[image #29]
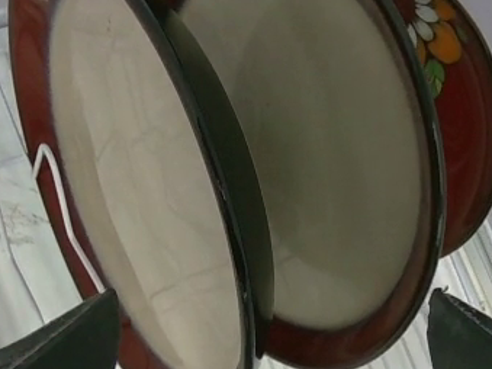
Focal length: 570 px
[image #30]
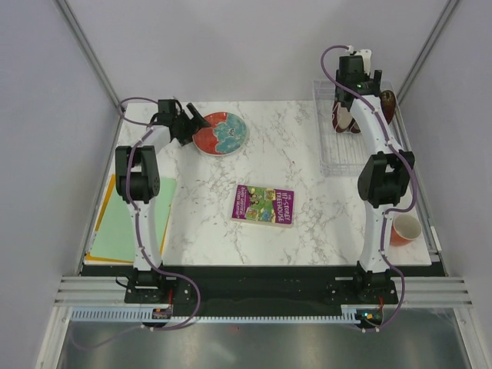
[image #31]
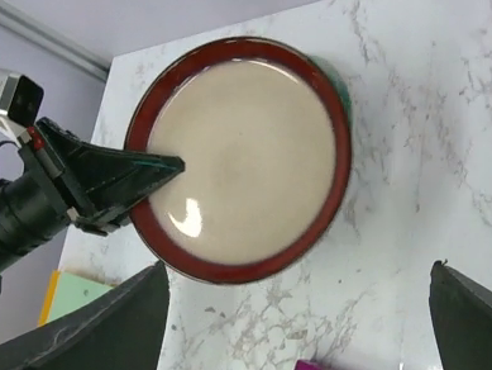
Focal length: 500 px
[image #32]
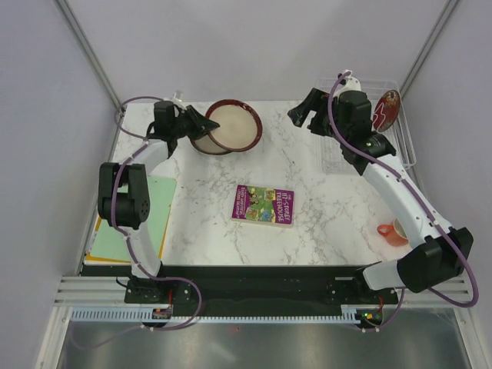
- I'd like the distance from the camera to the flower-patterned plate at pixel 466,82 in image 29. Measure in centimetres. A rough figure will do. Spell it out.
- twenty-seven centimetres
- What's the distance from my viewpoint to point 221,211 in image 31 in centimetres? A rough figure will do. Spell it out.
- forty-three centimetres
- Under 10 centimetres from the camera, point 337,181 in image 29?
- no
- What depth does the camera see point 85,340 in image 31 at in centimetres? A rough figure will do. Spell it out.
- ten centimetres
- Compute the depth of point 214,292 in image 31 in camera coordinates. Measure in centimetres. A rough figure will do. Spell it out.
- fifty-nine centimetres
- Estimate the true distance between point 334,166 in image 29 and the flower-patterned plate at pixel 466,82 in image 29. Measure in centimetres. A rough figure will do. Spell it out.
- nine centimetres
